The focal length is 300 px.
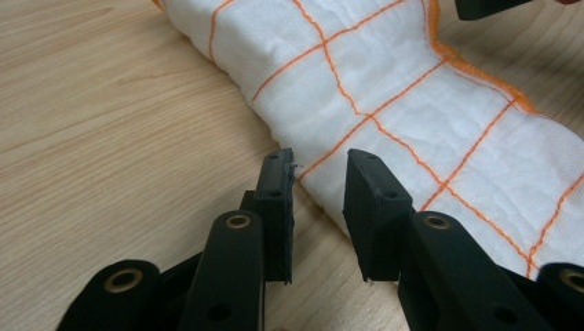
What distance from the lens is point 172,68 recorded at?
0.161 m

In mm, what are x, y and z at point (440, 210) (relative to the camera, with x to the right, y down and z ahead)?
(61, 18, 124)

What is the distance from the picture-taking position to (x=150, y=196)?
12.4cm

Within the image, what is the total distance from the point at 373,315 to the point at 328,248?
29 mm

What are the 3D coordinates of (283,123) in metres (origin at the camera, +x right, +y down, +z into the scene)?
(-0.004, -0.019, 0.134)

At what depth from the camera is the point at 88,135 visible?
13.5 centimetres

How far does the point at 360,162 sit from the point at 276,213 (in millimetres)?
31

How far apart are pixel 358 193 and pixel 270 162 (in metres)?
0.027

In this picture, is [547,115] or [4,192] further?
[547,115]

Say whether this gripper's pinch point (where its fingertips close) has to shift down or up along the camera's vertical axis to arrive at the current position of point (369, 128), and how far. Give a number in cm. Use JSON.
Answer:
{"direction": "up", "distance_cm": 2.5}

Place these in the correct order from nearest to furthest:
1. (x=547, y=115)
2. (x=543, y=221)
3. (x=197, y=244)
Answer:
(x=197, y=244)
(x=543, y=221)
(x=547, y=115)

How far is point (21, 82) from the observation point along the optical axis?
0.474 ft

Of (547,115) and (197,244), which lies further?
(547,115)

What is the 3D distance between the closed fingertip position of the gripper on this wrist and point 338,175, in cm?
0.9

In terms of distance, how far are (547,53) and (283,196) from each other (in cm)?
25.1

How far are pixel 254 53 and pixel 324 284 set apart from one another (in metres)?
0.106

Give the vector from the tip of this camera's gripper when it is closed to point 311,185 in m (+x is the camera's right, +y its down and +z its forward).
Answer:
(-0.002, 0.000, 0.005)

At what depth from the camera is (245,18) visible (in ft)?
0.449

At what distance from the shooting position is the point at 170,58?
16.4cm

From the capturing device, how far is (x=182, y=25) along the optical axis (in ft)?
0.519

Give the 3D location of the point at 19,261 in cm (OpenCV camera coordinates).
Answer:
(-9.8, 3.4, 10.7)

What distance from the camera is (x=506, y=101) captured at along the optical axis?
16.9cm

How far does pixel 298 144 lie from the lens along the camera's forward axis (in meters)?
0.127

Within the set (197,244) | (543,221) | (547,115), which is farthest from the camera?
(547,115)

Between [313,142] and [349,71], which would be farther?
[349,71]

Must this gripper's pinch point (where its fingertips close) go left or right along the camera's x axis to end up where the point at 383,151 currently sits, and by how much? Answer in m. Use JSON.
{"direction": "right", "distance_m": 0.031}

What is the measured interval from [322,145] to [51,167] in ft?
0.377
